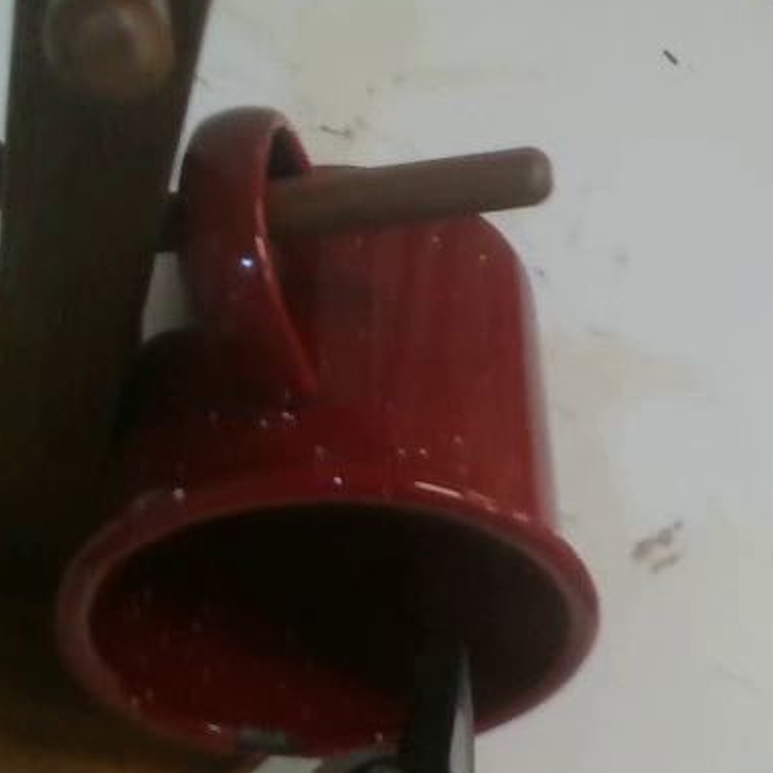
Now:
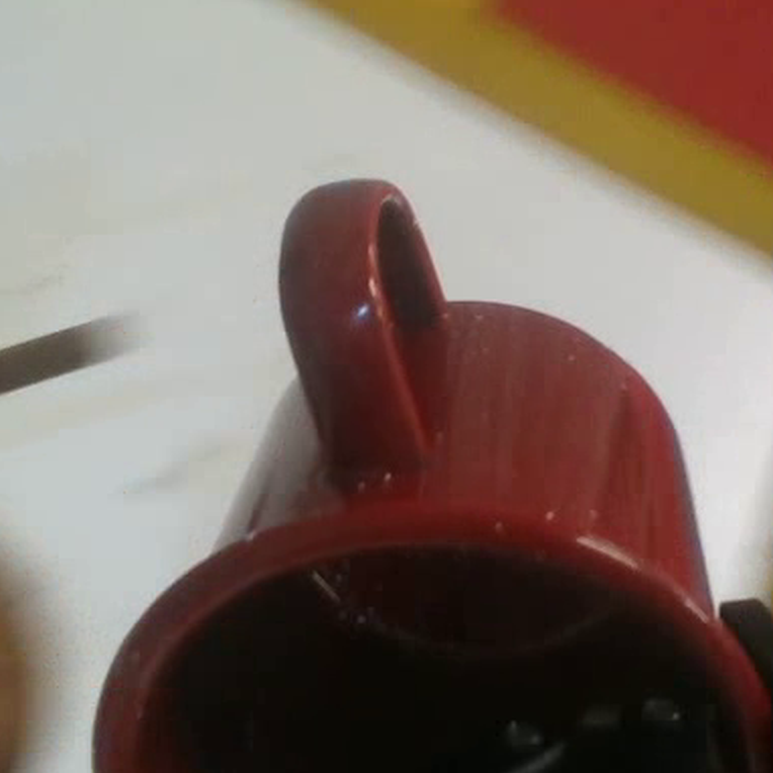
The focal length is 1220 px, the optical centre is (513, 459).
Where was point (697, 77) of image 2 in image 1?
out of view
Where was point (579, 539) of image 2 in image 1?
moved
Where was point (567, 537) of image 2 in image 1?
moved
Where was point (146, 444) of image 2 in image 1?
hidden
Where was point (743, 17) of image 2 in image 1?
out of view
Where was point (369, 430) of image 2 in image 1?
moved
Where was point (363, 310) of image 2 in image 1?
moved
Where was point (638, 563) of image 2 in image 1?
moved
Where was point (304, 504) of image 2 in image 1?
moved
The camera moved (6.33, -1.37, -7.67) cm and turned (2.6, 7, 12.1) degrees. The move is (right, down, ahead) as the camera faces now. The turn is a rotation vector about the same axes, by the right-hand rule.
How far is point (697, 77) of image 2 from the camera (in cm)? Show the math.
Same point in image 1: out of view, so can't triangulate
Estimated depth ≈ 85.6 cm
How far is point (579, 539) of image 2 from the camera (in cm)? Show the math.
Same point in image 1: it moved, so can't triangulate
Estimated depth ≈ 13.8 cm
